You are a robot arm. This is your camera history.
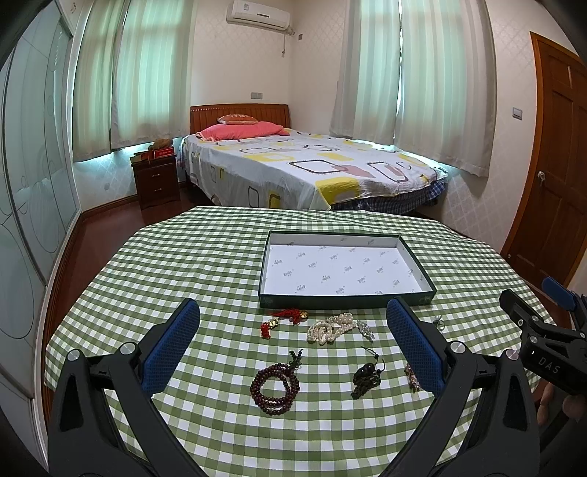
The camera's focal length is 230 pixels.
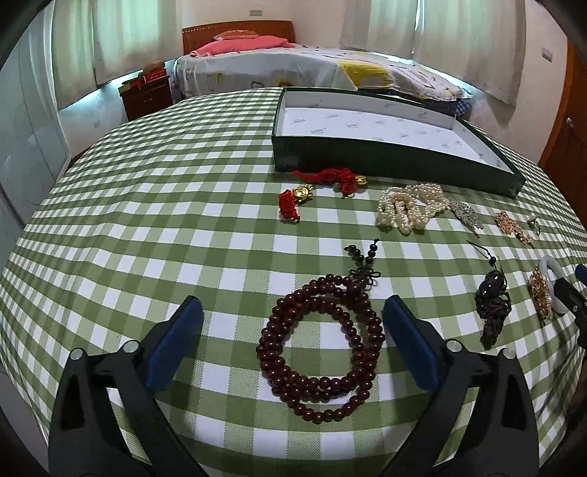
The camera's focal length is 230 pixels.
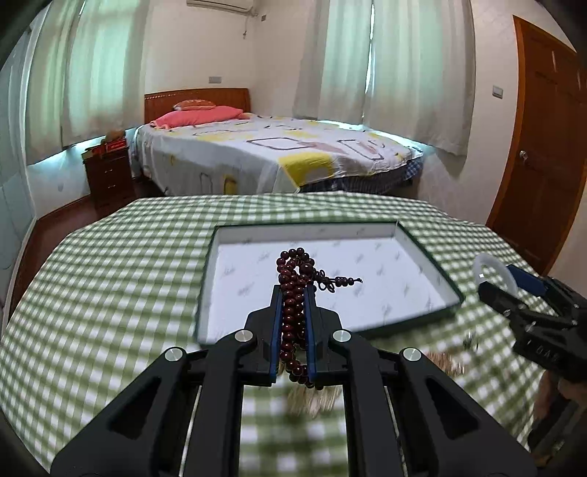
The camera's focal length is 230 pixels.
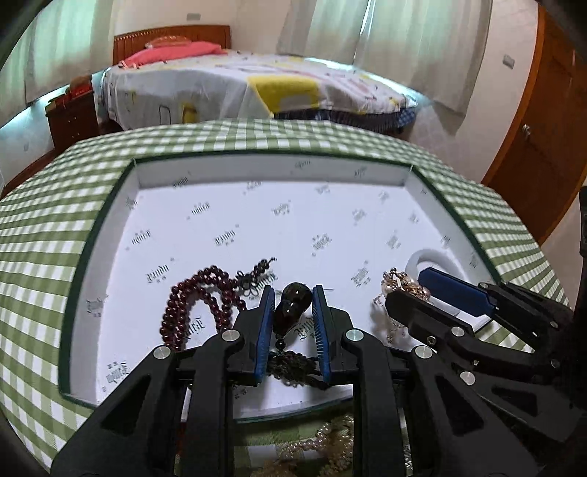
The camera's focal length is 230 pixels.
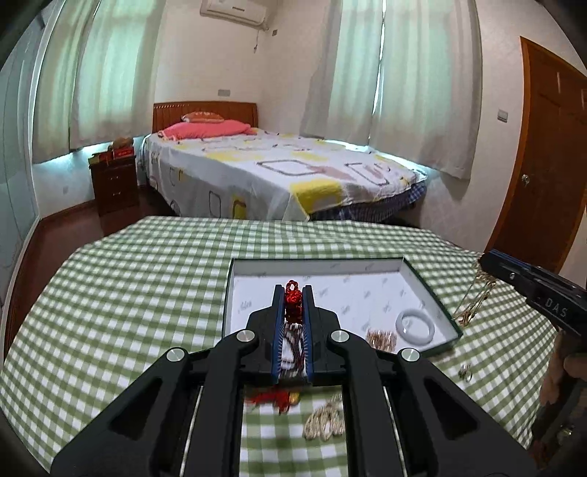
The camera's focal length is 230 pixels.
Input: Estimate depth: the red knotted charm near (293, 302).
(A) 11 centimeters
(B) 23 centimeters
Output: (A)
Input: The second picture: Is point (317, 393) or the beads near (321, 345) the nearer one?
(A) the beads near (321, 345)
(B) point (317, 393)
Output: (B)
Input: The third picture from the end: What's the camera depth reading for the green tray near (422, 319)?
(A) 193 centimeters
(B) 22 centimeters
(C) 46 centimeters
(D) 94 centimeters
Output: (B)
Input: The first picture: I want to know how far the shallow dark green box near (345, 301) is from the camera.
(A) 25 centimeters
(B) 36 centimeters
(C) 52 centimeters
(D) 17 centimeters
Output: (B)
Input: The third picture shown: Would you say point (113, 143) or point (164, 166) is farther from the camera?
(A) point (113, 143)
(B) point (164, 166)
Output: (A)
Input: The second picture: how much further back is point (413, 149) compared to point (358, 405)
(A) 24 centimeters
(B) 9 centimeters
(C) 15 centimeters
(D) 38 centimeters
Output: (B)
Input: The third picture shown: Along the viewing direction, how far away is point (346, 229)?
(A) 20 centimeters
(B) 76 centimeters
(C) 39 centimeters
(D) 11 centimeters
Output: (C)
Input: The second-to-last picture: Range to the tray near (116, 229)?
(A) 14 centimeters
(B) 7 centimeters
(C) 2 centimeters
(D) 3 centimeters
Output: (A)
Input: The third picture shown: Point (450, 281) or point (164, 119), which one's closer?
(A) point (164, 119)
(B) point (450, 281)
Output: (B)
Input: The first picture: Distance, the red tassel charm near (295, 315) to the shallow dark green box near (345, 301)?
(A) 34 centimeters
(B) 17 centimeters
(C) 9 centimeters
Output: (C)
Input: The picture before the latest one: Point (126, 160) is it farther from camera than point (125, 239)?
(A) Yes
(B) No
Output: (A)
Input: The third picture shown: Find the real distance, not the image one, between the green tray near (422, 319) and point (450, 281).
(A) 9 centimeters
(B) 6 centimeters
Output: (A)
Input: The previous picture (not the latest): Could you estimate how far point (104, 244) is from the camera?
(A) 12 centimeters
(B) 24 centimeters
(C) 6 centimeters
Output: (A)
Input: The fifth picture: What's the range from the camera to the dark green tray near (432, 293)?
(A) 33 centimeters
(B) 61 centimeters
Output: (A)
